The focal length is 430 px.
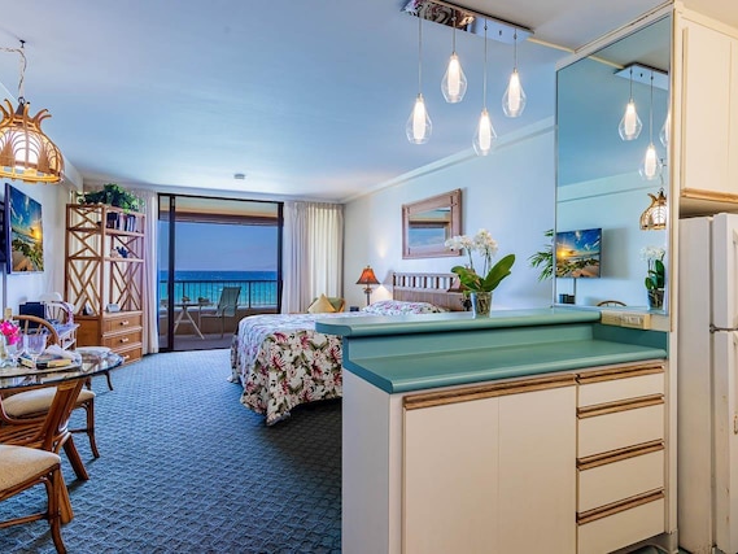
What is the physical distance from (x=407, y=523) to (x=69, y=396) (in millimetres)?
1800

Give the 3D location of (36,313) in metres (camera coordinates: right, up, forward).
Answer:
(-3.09, -0.34, 3.95)

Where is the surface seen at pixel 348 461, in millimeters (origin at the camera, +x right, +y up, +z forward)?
(-84, -742, 1719)

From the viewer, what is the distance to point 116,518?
7.11 ft

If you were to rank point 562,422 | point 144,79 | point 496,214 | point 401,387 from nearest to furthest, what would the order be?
point 401,387
point 562,422
point 144,79
point 496,214

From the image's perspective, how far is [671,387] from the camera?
2036mm

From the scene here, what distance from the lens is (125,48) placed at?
2417 millimetres

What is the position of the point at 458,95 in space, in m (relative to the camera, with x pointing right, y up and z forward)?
(0.43, 0.88, 2.07)

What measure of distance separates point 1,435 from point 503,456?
247 cm

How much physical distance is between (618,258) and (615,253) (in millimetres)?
32

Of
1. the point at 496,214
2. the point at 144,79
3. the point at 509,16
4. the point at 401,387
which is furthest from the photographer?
the point at 496,214

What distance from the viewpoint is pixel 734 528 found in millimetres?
1935

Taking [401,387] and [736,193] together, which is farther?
[736,193]

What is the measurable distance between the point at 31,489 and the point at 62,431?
49 centimetres

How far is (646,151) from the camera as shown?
220cm

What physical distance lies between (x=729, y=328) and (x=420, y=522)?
1609 mm

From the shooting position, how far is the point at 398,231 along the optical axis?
5826 mm

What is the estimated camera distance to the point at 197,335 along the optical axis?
8.16m

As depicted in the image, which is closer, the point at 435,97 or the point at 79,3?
the point at 79,3

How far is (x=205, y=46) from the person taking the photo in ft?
7.82

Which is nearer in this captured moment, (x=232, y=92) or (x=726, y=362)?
(x=726, y=362)

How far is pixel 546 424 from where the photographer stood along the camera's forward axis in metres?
1.70

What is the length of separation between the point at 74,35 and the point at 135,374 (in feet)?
12.9
